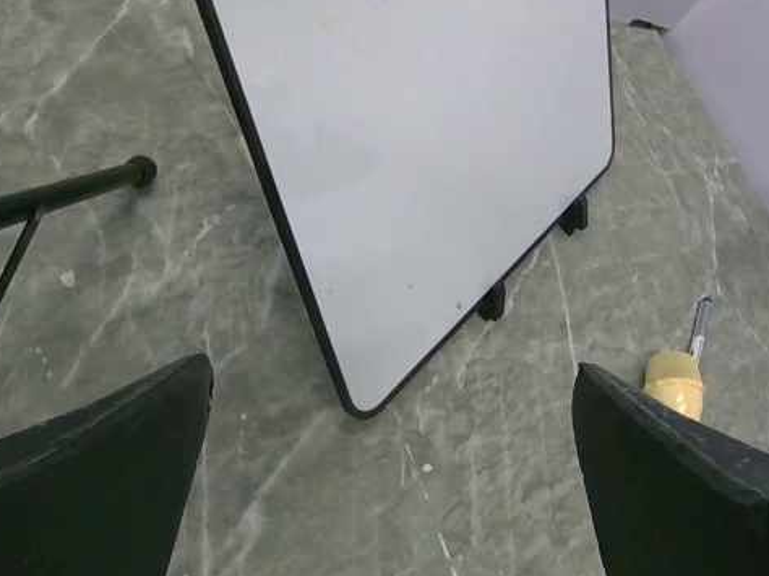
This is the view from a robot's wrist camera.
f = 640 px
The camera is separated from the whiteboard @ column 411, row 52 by thirty-seven centimetres.
